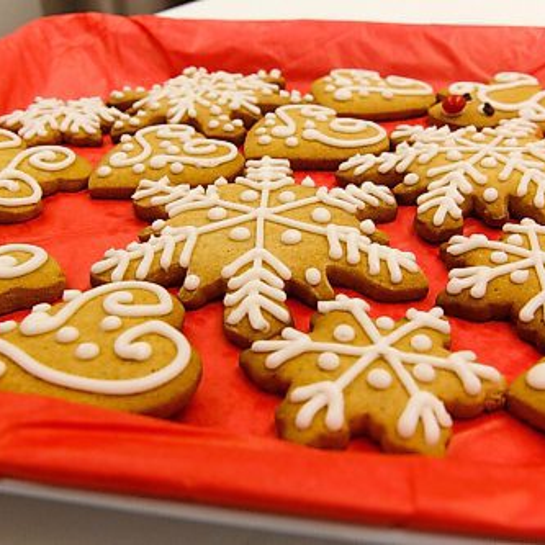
The gingerbread cookie at (262, 246) appears at a camera distance of 36 cm.
